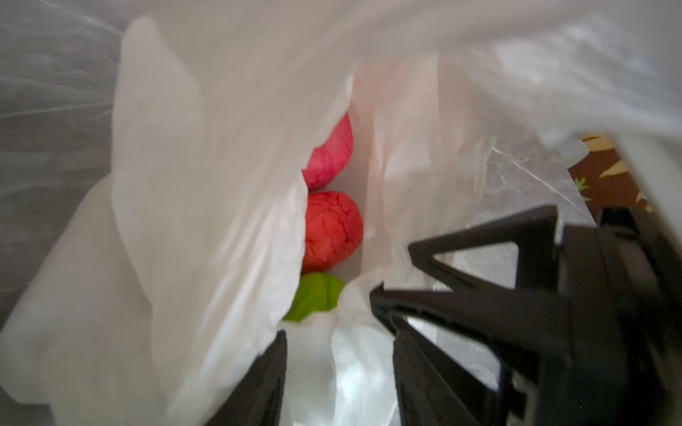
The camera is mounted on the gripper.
> How far into the scene is the surface at (423, 358), counting from the camera? Tell me briefly.
Approximately 7.7cm.
> I'd like to know the distance between the surface at (423, 358) and the surface at (519, 264). Tell me briefly.
Best guess: 8.4cm.
> Distance from the surface at (71, 78) to the surface at (84, 407)? Tell me briefly.
Estimated: 20.7cm.
> What is the distance between the camera and the surface at (84, 407)? Tell me briefly.
13.8cm.
> How far from the camera would you say the surface at (513, 333) is? Tell me briefly.
About 6.7cm from the camera.
> How far would I have to move to get from the surface at (513, 333) to the surface at (106, 33) in a straight line? Tell me briefly.
Looks like 31.3cm.
> Quick one: depth of the surface at (312, 269)? Answer in a sentence.
It's roughly 16.7cm from the lens.
> is the surface at (106, 33) behind the surface at (519, 264) depth-wise
Write 1 for yes and 0 for no.
1
